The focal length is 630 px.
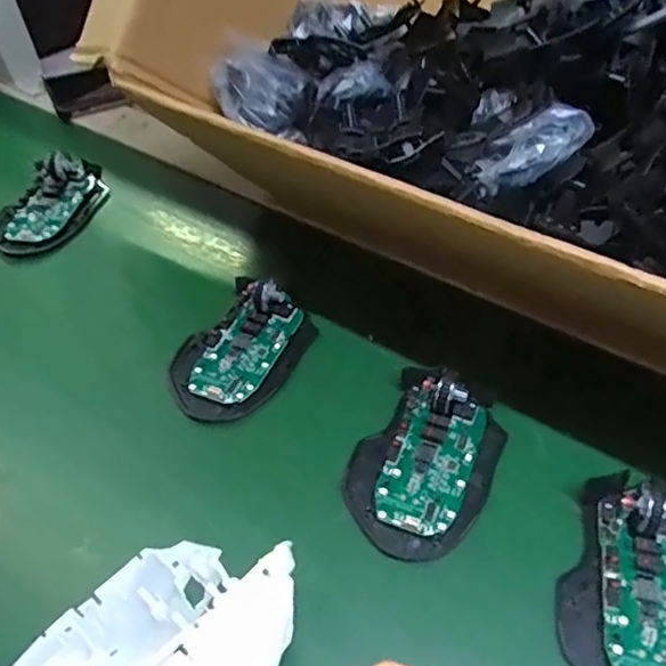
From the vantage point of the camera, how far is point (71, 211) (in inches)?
20.71

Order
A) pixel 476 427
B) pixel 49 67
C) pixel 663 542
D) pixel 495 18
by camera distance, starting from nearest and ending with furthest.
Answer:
pixel 663 542 < pixel 476 427 < pixel 495 18 < pixel 49 67

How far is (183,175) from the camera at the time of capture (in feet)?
2.071

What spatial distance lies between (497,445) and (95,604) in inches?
8.70

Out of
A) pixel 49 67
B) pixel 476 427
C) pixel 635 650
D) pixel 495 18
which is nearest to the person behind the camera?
pixel 635 650

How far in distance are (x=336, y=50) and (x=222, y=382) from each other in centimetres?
24.8

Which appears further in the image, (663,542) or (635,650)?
(663,542)

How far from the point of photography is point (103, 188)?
21.78 inches

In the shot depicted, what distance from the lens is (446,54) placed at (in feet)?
1.366

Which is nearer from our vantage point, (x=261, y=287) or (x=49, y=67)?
(x=261, y=287)

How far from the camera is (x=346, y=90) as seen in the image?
42.0 cm

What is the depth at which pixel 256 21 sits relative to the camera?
461mm

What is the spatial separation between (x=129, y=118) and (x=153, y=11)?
11.42 inches

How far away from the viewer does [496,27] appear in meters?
0.399

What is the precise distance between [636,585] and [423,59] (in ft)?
1.127

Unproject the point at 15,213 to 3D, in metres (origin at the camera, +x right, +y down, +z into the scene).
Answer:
(-0.259, -0.097, 0.525)

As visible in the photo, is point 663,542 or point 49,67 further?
point 49,67

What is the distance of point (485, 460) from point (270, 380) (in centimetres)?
13.8

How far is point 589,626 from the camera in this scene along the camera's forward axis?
28.4cm

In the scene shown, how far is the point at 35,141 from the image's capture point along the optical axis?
641 millimetres

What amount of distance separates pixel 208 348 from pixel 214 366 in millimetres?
16

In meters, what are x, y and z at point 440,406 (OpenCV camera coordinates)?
(0.061, 0.041, 0.352)

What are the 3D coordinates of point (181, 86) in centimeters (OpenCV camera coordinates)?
(-10.3, -16.8, 43.7)
